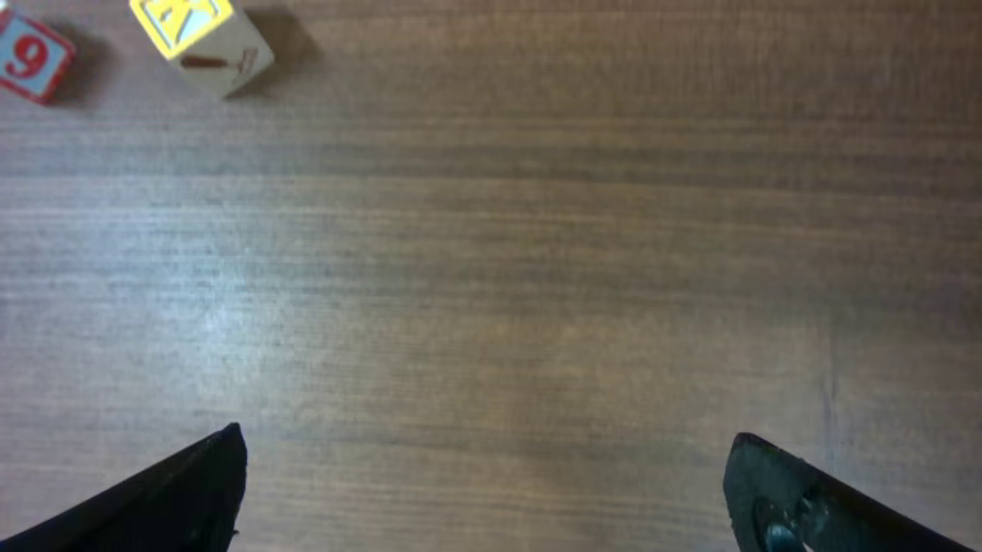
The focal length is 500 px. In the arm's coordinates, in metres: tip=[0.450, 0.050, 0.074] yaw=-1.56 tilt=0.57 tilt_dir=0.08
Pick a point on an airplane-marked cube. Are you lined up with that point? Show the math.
Airplane-marked cube: at (206, 37)
Going straight down, the gripper lands at: (496, 404)
Offset right in the picture ≈ -0.103 m
Offset up in the picture ≈ 0.128 m
Picture right, in the arm's axes = (cos(yaw), sin(yaw)) = (cos(-1.56), sin(-1.56)) = (0.011, -1.000)
Picture up, in the arm's axes = (-sin(yaw), cos(yaw)) = (1.000, 0.011)
Move = offset right · picture right + offset up · picture up = -0.103 · (0.011, -1.000) + 0.128 · (1.000, 0.011) = (0.127, 0.104) m
Goal = tip + move = (0.450, 0.050) + (0.127, 0.104) = (0.577, 0.154) m
Length of the move = √(0.127² + 0.104²) = 0.164 m
Lined up (within 0.02 m)? 0.164 ≥ 0.02, so no
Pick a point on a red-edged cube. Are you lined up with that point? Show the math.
Red-edged cube: at (36, 48)
Going straight down, the gripper lands at: (496, 404)
Offset right in the picture ≈ -0.182 m
Offset up in the picture ≈ 0.135 m
Picture right, in the arm's axes = (cos(yaw), sin(yaw)) = (cos(-1.56), sin(-1.56)) = (0.011, -1.000)
Picture up, in the arm's axes = (-sin(yaw), cos(yaw)) = (1.000, 0.011)
Move = offset right · picture right + offset up · picture up = -0.182 · (0.011, -1.000) + 0.135 · (1.000, 0.011) = (0.133, 0.183) m
Goal = tip + move = (0.450, 0.050) + (0.133, 0.183) = (0.583, 0.233) m
Length of the move = √(0.133² + 0.183²) = 0.226 m
Lined up (within 0.02 m)? 0.226 ≥ 0.02, so no
